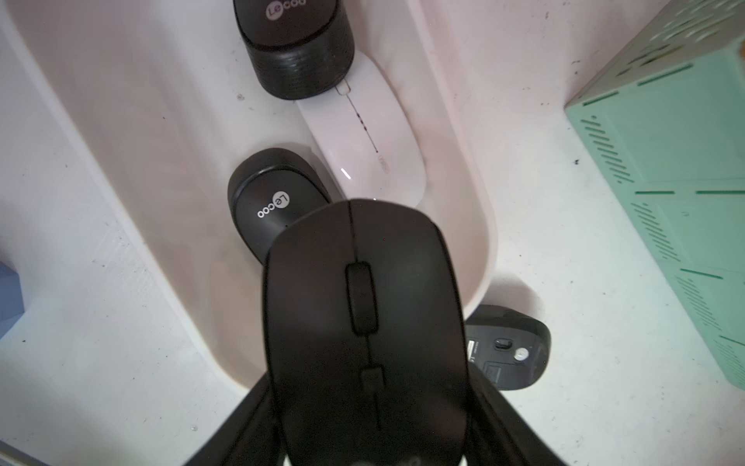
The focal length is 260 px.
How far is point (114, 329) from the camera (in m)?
0.181
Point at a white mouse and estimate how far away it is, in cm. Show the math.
Location: (355, 119)
Edge pixels: (325, 158), (406, 119)
Size in pixels = sqrt((406 - 325)^2 + (158 - 119)^2) = 90 px
Real size: about 5.5 cm
Depth = focal length * real size / size in pixels = 260 * 5.5 / 90 = 15.9 cm
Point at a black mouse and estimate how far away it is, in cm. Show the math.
Location: (366, 343)
Edge pixels: (264, 337), (464, 330)
Size in pixels = sqrt((464 - 264)^2 + (337 - 330)^2) = 200 px
Real size: about 5.7 cm
Depth = focal length * real size / size in pixels = 260 * 5.7 / 200 = 7.4 cm
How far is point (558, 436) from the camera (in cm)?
24.3
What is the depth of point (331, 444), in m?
0.071
